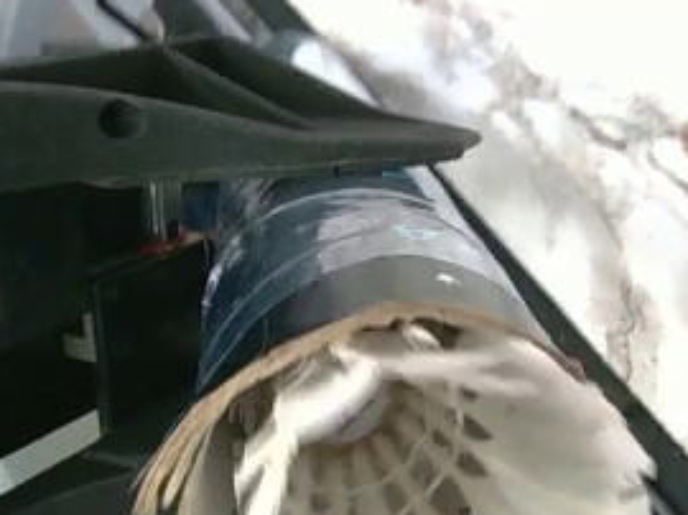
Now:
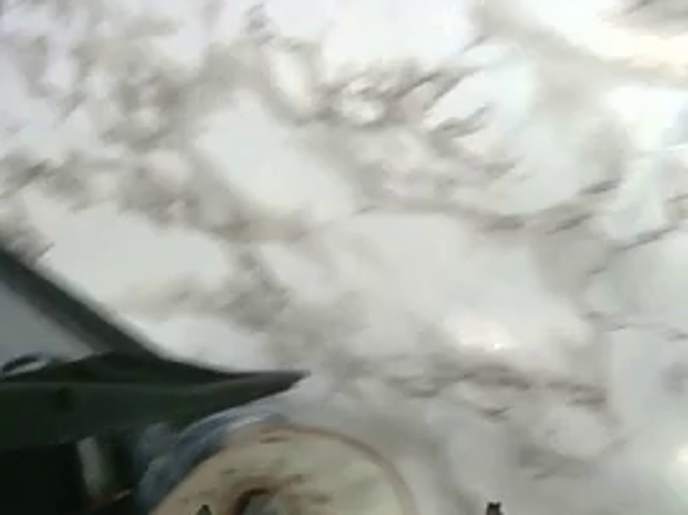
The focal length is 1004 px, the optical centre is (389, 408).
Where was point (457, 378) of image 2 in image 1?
[661, 133]
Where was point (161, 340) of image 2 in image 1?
out of view
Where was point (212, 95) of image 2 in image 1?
out of view
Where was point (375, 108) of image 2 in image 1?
out of view
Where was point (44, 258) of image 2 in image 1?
out of view
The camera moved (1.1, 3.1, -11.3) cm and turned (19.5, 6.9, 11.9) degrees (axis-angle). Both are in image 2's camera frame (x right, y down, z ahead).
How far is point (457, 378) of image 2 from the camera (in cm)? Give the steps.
Match in image 1: (661, 133)
Lens distortion: small
Without the rotation = (661, 133) rotated by (-19.5, -6.9, -11.9) degrees = (502, 447)
Disparity in y = 447 - 378 = 69 px
Pixels from centre = 447 - 408 = 39 px
Depth = (focal length · move down - pixels from centre · move ahead) / disparity = (1004 · 3.1 - 39 · (-11.3)) / 69 = (3112.4 - (-440.7)) / 69 = 3553.1 / 69 = 51.5 cm
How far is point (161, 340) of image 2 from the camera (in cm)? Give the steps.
Match in image 1: out of view, so can't triangulate
Depth ≈ 65.3 cm
